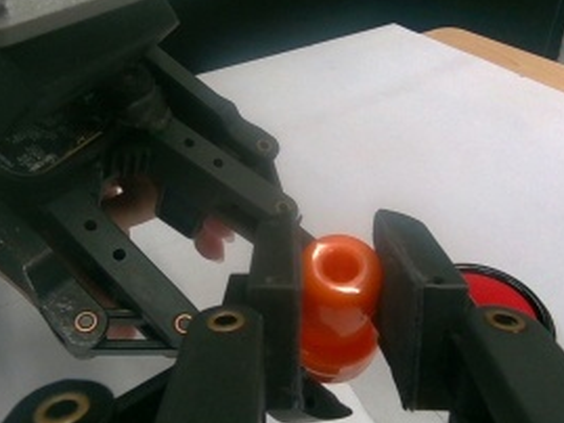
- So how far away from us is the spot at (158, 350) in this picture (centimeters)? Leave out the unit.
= 11.2
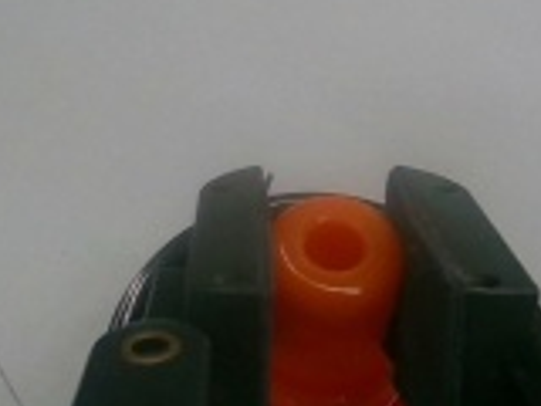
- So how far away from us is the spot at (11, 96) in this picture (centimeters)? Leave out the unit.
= 17.7
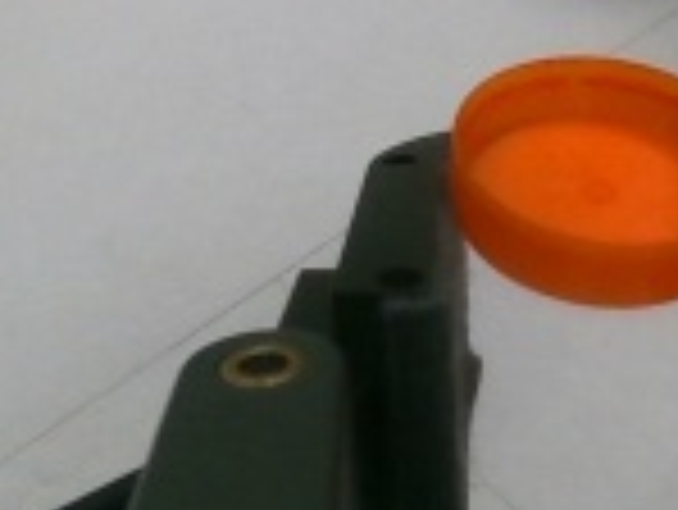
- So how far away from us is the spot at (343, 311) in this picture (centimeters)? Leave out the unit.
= 8.6
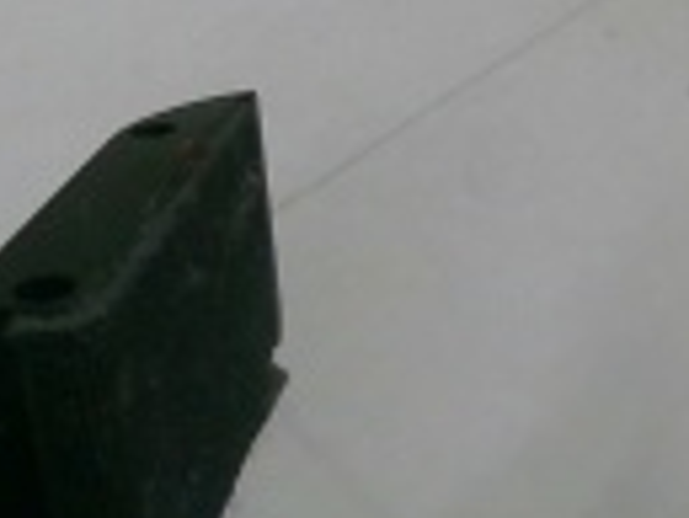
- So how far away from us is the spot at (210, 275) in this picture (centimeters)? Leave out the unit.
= 9.6
